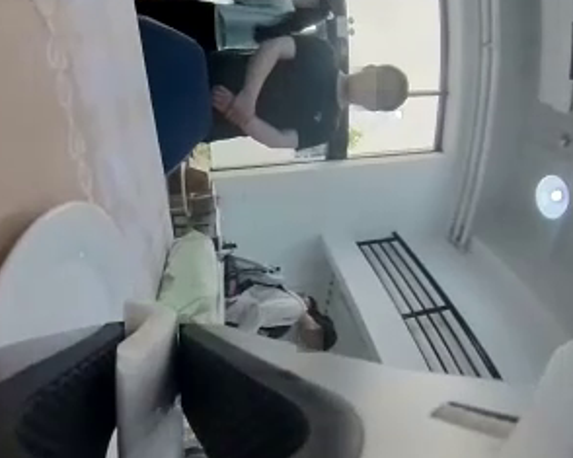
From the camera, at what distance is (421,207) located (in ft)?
16.432

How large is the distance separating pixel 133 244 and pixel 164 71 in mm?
563

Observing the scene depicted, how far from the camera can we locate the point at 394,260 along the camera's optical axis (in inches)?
188.91

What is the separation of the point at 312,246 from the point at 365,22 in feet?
10.697

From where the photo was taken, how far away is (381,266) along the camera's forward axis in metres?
4.719

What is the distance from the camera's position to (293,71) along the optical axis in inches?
40.42

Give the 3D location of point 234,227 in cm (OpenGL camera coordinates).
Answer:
(-74.3, 2.1, -439.4)

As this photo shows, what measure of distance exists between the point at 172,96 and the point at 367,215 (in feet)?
14.683

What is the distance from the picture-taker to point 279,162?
4.362 metres

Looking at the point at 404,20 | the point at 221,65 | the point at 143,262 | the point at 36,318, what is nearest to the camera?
the point at 36,318

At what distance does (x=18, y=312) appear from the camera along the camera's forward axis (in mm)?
66

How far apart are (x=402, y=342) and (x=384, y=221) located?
1936 mm

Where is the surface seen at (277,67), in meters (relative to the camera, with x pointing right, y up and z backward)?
(0.002, 0.575, -1.001)

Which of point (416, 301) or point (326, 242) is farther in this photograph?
point (326, 242)

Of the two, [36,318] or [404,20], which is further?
[404,20]

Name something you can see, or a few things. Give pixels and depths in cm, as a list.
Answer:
- plate [47,273]: 8.6 cm

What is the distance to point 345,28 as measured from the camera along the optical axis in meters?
3.481

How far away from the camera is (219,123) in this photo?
99.9 centimetres
